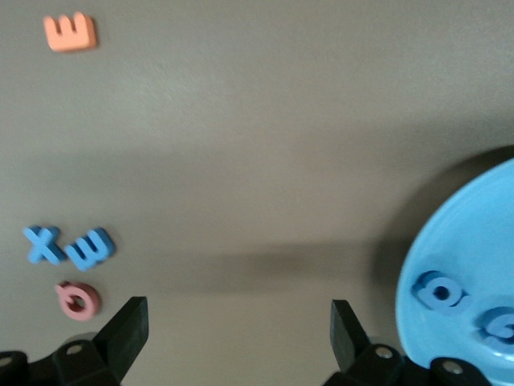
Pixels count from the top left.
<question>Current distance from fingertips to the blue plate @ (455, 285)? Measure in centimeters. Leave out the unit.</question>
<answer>14.3</answer>
